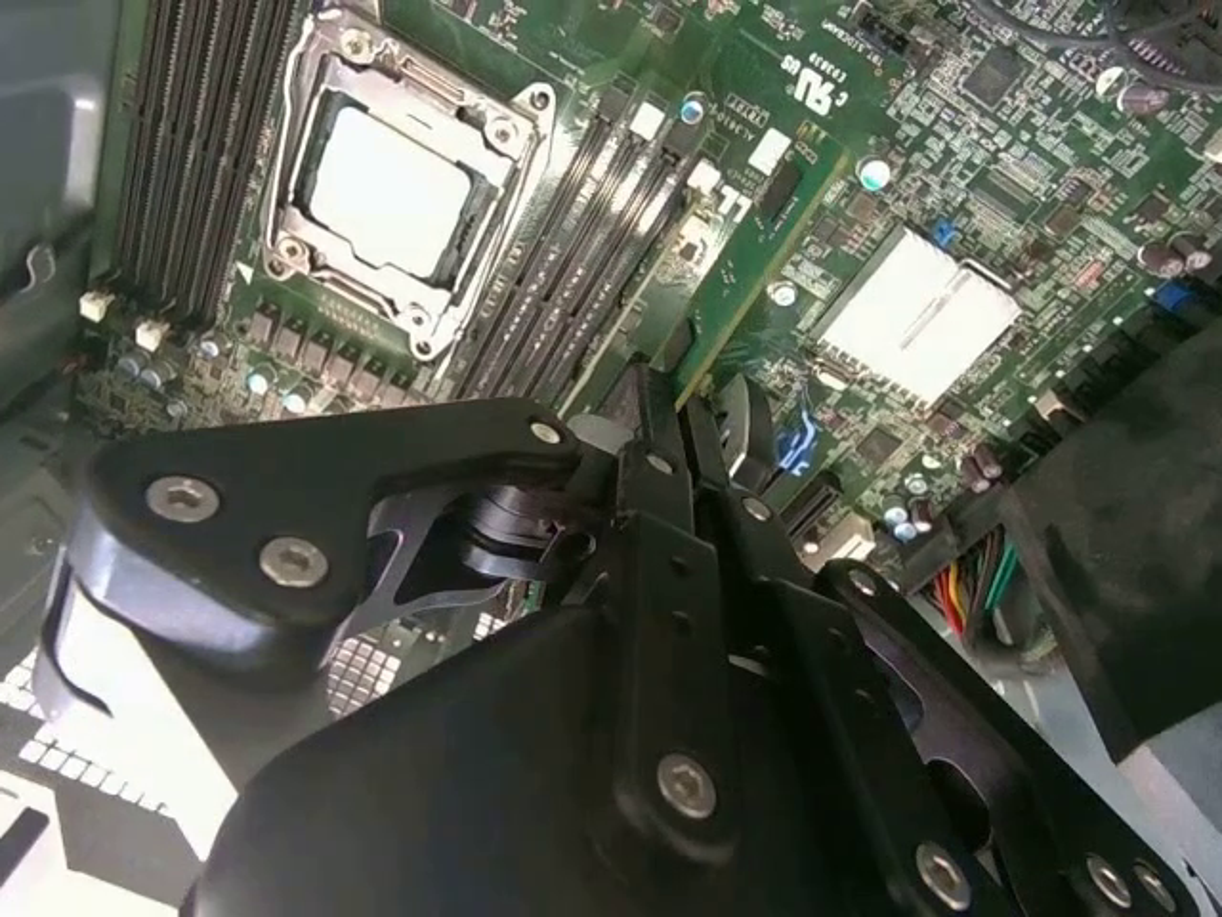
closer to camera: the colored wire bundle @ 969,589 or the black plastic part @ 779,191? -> black plastic part
